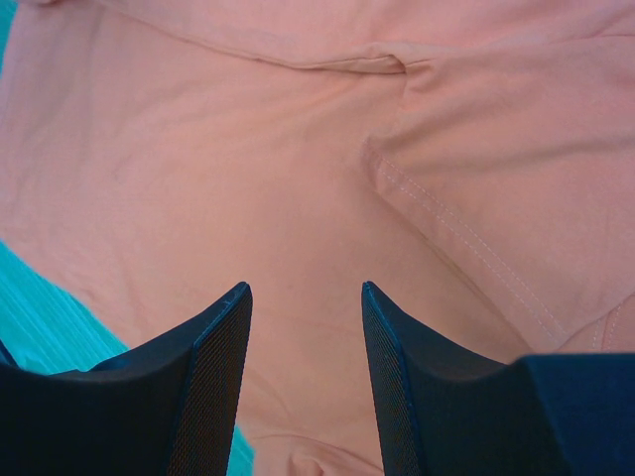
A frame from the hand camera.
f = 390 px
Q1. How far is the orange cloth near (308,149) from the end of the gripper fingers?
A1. 12.9 cm

